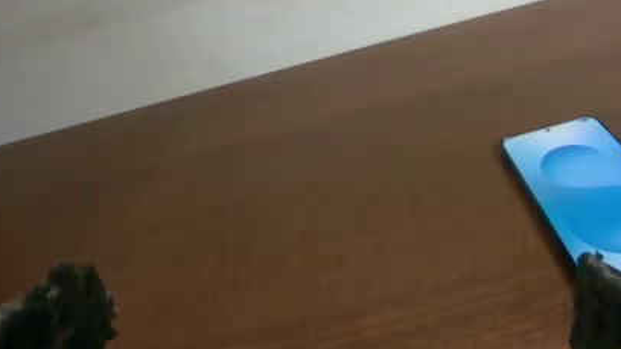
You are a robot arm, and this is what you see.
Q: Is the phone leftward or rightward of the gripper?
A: Right
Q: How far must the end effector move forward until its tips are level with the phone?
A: 16.8 centimetres
